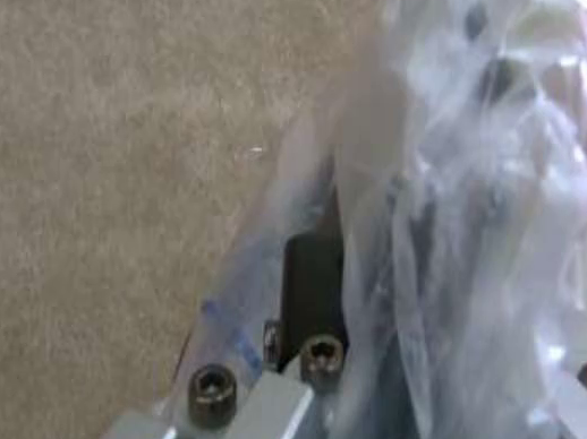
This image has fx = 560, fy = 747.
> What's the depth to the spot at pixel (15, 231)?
Around 0.43 m.
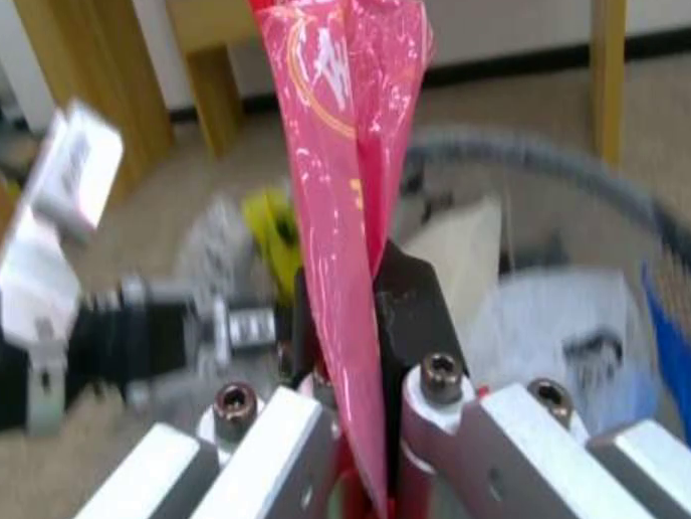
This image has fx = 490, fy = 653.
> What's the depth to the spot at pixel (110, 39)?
Around 1.28 m.
